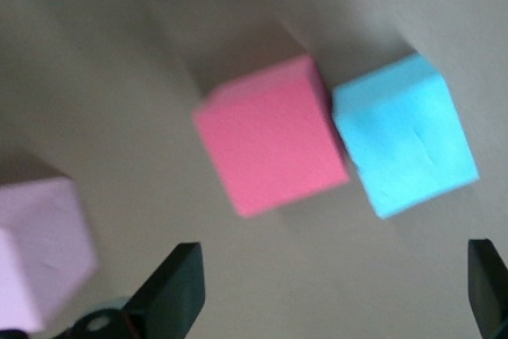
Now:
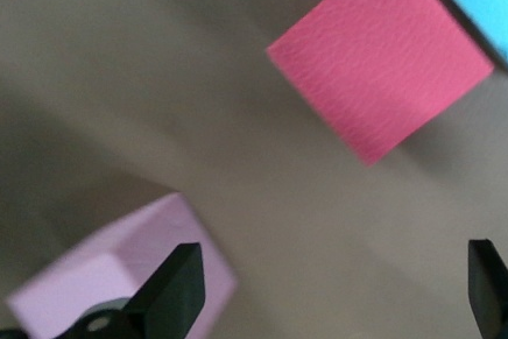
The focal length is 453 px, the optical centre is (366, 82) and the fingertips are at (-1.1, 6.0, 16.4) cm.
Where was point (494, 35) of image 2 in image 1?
[355, 158]
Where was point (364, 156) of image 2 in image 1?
[245, 210]
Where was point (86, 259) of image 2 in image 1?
out of view
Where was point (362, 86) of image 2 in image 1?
[256, 165]
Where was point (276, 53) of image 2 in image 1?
[200, 119]
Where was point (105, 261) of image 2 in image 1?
out of view
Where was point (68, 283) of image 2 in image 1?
out of view
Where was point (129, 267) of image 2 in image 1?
[19, 243]
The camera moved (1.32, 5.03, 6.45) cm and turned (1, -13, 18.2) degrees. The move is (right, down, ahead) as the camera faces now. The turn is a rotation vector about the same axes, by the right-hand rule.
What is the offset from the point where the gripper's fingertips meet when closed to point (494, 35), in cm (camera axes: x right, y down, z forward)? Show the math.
Same point in image 1: (355, 158)
Lens distortion: small
Corrected for the turn = (355, 158) rotated by (-1, 13, -18.2) degrees = (484, 151)
Shift in y = 151 - 35 = 116 px
Pixels from centre = 151 - 82 = 69 px
Depth = (focal length * move down - pixels from centre * move ahead) / shift = (453 * 5.03 - 69 * 6.45) / 116 = (2278.59 - 445.05) / 116 = 1833.54 / 116 = 15.8 cm
Right of the camera = (x - centre x) * depth / focal length = (494 - 366) * 15.8 / 453 = 4.5 cm
Down from the camera = (y - centre y) * depth / focal length = (35 - 82) * 15.8 / 453 = -1.6 cm
From the fingertips = (right, down, depth) - fingertips = (4.5, -1.6, 15.8) - (-1.1, 6.0, 16.4) = (5.6, -7.6, -0.6) cm
Would closing now pinch that exact spot? no
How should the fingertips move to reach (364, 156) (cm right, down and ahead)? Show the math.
Same point in image 1: (245, 210)
Lens distortion: small
Corrected for the turn = (245, 210) rotated by (-1, 13, -18.2) degrees = (394, 230)
Shift in y = 230 - 156 = 74 px
Pixels from centre = 230 - 82 = 148 px
Depth = (focal length * move down - pixels from centre * move ahead) / shift = (453 * 5.03 - 148 * 6.45) / 74 = (2278.59 - 954.6) / 74 = 1323.99 / 74 = 17.9 cm
Right of the camera = (x - centre x) * depth / focal length = (364 - 366) * 17.9 / 453 = -0.1 cm
Down from the camera = (y - centre y) * depth / focal length = (156 - 82) * 17.9 / 453 = 2.9 cm
From the fingertips = (right, down, depth) - fingertips = (-0.1, 2.9, 17.9) - (-1.1, 6.0, 16.4) = (1.0, -3.1, 1.5) cm
Would closing now pinch that exact spot? no
